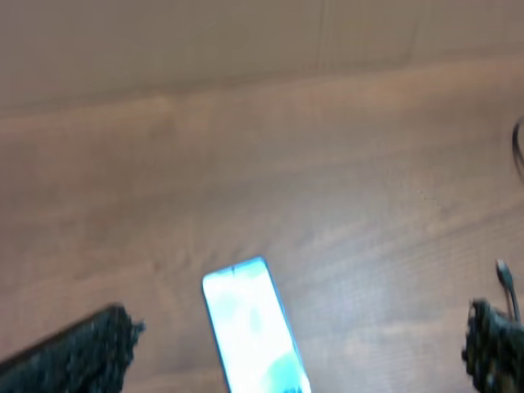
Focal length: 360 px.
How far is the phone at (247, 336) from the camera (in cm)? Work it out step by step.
Actual size ≈ 7.5 cm
Endpoints: (218, 347), (287, 323)
Apparent size = sqrt((287 - 218)^2 + (347 - 323)^2) = 73 px
Depth = focal length * actual size / apparent size = 360 * 7.5 / 73 = 37.0 cm
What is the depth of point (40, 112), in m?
0.492
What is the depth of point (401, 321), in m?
0.390
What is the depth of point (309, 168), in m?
0.471
